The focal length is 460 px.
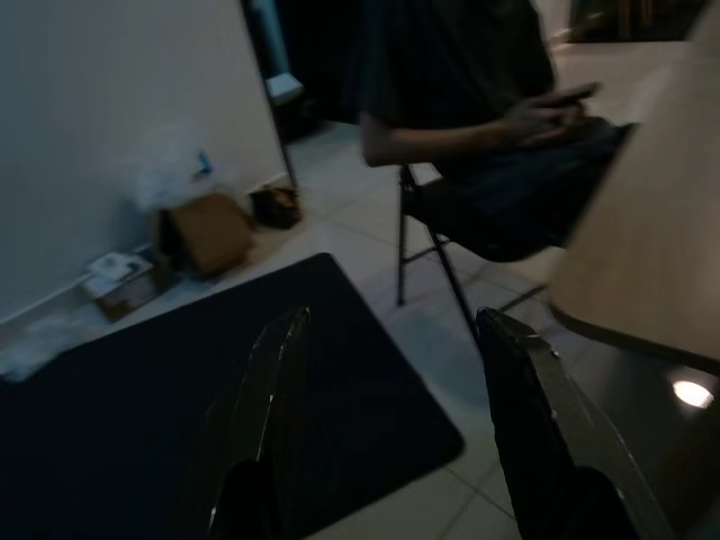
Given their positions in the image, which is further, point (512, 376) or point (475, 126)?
point (475, 126)

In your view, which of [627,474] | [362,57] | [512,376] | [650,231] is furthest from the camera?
[362,57]

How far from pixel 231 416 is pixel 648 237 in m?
0.265

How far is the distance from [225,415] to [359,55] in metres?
0.832

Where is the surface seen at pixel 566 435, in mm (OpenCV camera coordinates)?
(30, 25, 69)

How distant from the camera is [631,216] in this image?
0.283 meters

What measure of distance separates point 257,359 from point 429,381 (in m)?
1.024

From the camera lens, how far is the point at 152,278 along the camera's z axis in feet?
4.885

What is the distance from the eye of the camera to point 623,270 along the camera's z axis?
0.245m

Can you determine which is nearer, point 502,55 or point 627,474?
point 627,474

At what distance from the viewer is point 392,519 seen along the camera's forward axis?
0.826 meters

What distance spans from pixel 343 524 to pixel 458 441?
27.2 cm

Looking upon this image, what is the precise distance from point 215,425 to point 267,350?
0.060ft

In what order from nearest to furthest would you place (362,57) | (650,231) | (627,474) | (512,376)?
(627,474)
(512,376)
(650,231)
(362,57)

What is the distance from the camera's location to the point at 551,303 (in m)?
0.242

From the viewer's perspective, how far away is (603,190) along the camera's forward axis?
12.70 inches

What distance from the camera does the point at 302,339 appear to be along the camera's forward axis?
0.347 ft

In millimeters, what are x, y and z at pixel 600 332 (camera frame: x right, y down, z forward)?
(113, 31, 221)

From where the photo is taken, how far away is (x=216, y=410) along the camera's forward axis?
0.244 feet

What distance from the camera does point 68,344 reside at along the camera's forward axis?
1364 millimetres

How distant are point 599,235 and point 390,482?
74.7cm

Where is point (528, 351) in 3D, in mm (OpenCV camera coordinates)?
(29, 15, 81)

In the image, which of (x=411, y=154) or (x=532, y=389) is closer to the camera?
(x=532, y=389)
